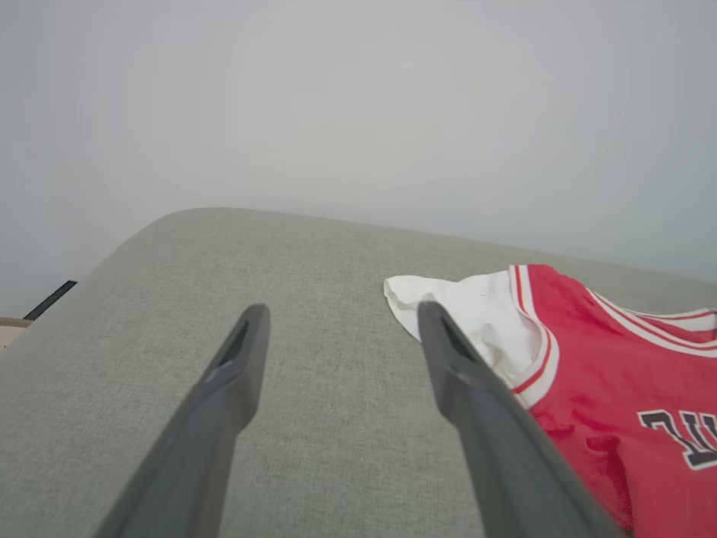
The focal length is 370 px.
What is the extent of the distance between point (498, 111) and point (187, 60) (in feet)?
1.424

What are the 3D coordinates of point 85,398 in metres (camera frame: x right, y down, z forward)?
(-0.183, 0.087, 0.241)

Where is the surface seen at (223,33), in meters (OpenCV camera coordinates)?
(-0.178, -0.310, 0.468)

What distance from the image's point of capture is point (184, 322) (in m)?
0.301

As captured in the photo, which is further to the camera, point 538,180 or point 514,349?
point 538,180

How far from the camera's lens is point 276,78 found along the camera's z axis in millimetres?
499

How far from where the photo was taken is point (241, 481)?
0.207 m

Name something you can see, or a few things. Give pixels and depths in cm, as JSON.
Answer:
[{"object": "garment", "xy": [658, 375], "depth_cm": 28.5}]

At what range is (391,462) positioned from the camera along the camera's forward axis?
222mm

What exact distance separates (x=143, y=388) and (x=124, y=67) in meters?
0.474

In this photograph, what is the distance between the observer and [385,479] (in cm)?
21.5

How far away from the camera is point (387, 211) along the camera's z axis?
607mm

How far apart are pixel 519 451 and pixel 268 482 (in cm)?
18.7

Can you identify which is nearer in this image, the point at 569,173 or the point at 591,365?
the point at 591,365

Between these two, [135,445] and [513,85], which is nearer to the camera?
[135,445]

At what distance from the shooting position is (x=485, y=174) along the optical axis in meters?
0.568

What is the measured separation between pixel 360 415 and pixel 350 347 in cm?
5.7

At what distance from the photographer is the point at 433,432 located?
0.782 ft
